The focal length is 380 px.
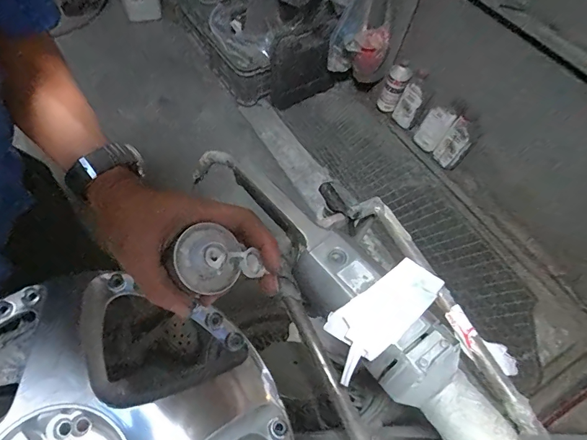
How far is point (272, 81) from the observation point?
147.5 centimetres

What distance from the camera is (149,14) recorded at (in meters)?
1.615

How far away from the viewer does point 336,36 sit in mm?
1369

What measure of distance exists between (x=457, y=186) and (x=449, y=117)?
0.253 m

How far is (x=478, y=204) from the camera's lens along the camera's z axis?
1446mm

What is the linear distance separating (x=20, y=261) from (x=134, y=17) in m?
1.579

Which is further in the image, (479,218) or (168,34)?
(168,34)

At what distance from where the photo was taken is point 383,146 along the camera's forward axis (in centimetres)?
159.3

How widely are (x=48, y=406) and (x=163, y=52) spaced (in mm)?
1616

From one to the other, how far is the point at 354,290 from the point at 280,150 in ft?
3.665

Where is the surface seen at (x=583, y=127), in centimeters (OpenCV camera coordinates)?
(78.6, -25.3, 113.4)

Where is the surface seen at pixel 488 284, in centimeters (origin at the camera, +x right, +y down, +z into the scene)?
(64.7, 21.5, 135.7)

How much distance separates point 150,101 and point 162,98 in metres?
0.061

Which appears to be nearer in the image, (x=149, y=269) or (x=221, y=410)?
(x=149, y=269)

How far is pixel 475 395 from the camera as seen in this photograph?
16.49 inches

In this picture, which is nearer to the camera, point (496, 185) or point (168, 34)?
point (496, 185)

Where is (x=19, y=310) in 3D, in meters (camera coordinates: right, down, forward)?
(-0.320, 0.105, 0.419)

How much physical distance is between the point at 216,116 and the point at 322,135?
1.468ft

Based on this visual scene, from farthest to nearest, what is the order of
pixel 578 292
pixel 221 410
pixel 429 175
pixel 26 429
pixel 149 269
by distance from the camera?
pixel 429 175 → pixel 578 292 → pixel 221 410 → pixel 26 429 → pixel 149 269

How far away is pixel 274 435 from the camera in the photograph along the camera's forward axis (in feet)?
1.283

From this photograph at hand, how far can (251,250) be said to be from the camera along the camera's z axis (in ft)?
1.012

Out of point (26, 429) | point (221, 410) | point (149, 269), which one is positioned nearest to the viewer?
point (149, 269)

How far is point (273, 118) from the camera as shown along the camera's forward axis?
4.978 ft
